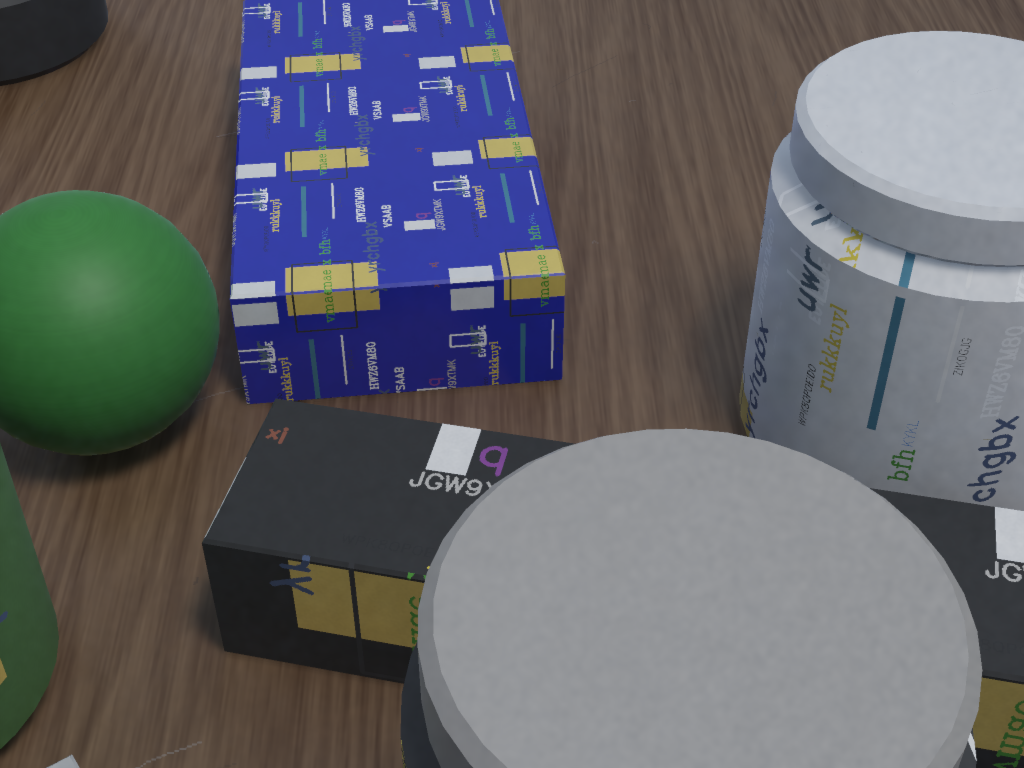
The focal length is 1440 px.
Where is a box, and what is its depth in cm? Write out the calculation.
Location: (388, 204)
Edges: (234, 202), (547, 202)
Span in the image = 547 - 234 = 313 px
True span ≈ 8.6 cm
Distance from the camera = focal length × true span / span in the image = 1440 × 8.6 / 313 = 39.6 cm
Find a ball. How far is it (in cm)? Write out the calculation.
Location: (99, 322)
Edges: (109, 452), (110, 194)
Span in the image = √((110 - 109)² + (452 - 194)²) = 258 px
True span ≈ 6.3 cm
Distance from the camera = focal length × true span / span in the image = 1440 × 6.3 / 258 = 35.2 cm
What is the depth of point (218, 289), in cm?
43.1
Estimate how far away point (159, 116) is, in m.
0.505
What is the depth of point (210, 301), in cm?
36.1
